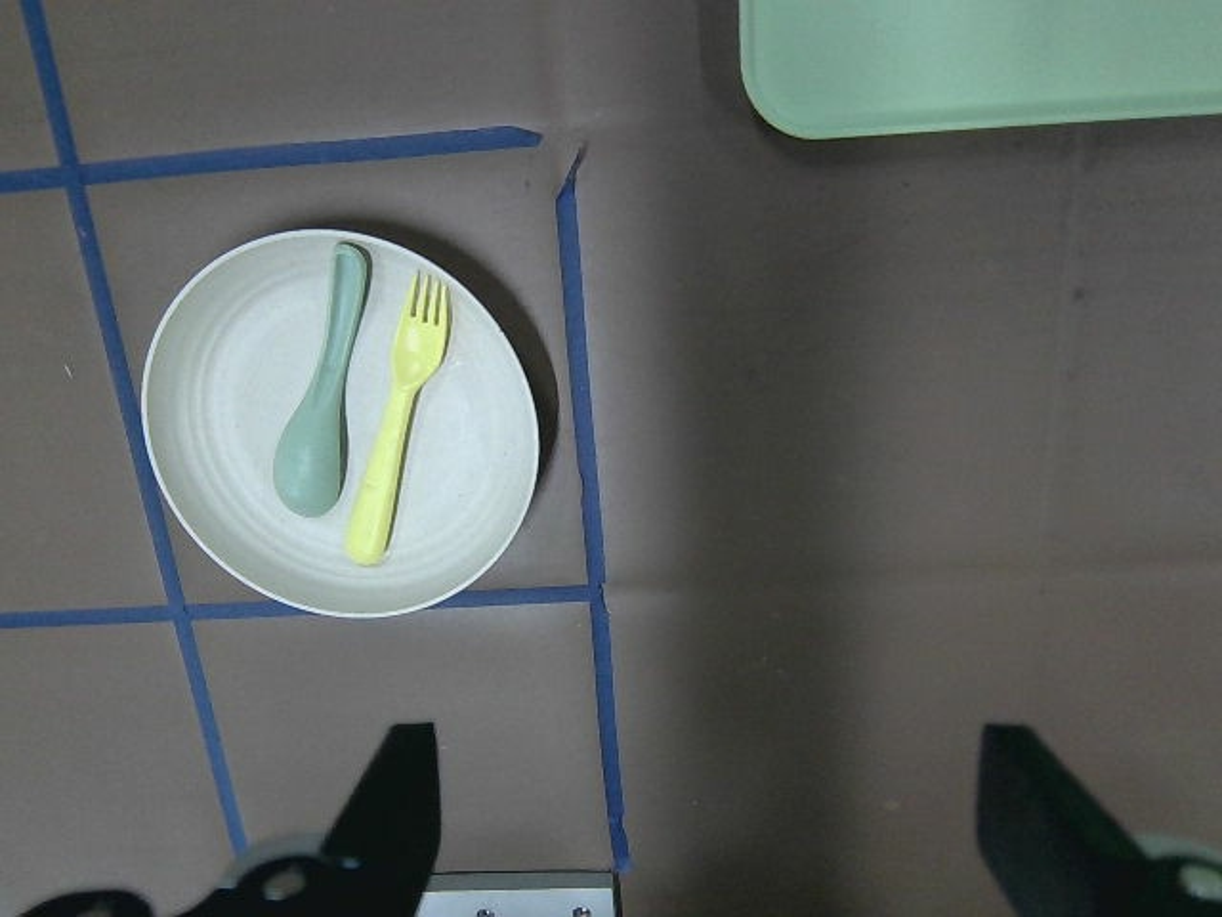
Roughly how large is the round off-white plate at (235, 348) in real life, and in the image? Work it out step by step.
Real size: about 20.4 cm
Edges: (248, 242), (429, 605)
Size in pixels = sqrt((429 - 248)^2 + (605 - 242)^2) = 406 px
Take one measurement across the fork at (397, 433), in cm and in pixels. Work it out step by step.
Real size: about 16.1 cm
Edges: (364, 565), (436, 279)
Size in pixels = sqrt((436 - 364)^2 + (565 - 279)^2) = 295 px
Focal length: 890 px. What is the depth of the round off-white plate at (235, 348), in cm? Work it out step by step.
Depth = focal length * real size / size in pixels = 890 * 20.4 / 406 = 44.7 cm
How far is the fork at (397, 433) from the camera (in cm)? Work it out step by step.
Depth = focal length * real size / size in pixels = 890 * 16.1 / 295 = 48.6 cm
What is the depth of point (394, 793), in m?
0.12
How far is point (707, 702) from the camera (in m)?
0.52
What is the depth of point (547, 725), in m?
0.53
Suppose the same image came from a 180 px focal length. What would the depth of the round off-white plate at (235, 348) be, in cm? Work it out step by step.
Depth = focal length * real size / size in pixels = 180 * 20.4 / 406 = 9.0 cm
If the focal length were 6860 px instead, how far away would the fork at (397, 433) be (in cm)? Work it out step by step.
Depth = focal length * real size / size in pixels = 6860 * 16.1 / 295 = 374.4 cm
